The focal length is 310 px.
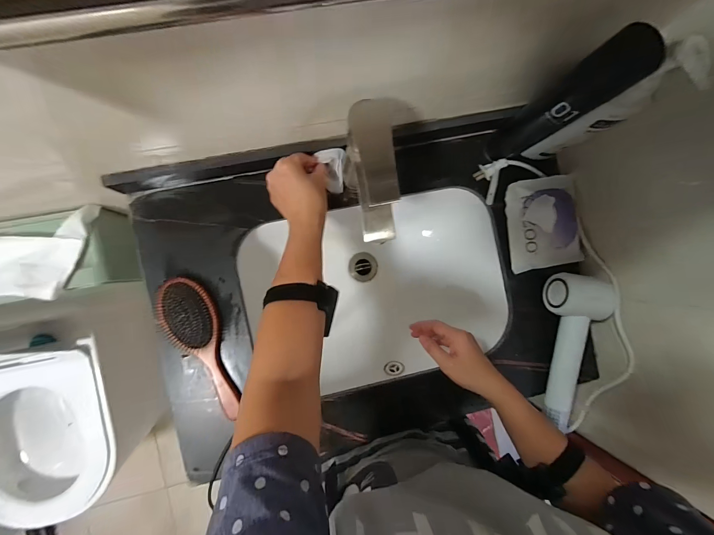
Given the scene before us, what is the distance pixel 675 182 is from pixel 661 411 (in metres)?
0.331

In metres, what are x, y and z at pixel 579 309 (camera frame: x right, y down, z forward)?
(0.344, 0.065, 0.482)

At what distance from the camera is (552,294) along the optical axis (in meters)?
0.506

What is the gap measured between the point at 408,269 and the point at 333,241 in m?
0.169

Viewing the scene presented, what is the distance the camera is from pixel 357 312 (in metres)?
0.663

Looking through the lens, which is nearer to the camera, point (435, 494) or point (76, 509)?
point (435, 494)

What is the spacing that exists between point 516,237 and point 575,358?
0.714 ft

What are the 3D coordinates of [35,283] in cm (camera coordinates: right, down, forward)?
(-50.5, 2.5, 49.1)

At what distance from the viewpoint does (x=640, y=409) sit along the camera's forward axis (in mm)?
494

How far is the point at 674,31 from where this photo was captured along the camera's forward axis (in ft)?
1.224

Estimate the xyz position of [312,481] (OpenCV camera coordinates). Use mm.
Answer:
(-35, 171, 248)

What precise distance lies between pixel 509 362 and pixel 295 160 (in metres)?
0.465

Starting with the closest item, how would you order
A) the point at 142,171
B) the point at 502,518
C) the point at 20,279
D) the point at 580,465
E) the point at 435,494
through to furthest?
the point at 502,518, the point at 435,494, the point at 580,465, the point at 142,171, the point at 20,279

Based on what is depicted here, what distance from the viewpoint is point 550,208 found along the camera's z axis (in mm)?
477

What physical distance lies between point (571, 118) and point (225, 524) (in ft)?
1.730

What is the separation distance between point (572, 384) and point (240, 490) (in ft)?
1.690

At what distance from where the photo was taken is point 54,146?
1.770 ft

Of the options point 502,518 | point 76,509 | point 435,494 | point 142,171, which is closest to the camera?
point 502,518

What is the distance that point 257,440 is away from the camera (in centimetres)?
25.8

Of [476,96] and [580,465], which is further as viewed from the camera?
[476,96]

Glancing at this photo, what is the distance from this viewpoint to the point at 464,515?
0.298m

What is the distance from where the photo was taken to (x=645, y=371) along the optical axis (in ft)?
1.548
